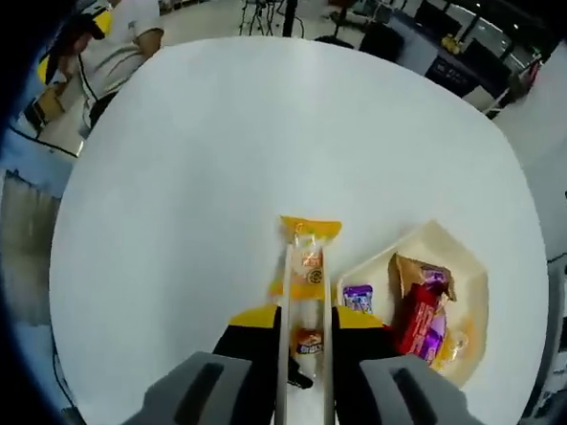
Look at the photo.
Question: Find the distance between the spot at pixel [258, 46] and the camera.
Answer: around 0.308 m

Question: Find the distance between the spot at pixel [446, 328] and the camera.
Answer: around 0.117 m

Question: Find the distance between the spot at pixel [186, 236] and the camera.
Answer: around 0.166 m

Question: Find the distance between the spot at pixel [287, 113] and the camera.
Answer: around 0.229 m

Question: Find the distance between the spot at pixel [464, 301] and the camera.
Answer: around 0.145 m

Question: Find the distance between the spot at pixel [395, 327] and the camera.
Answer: around 0.134 m

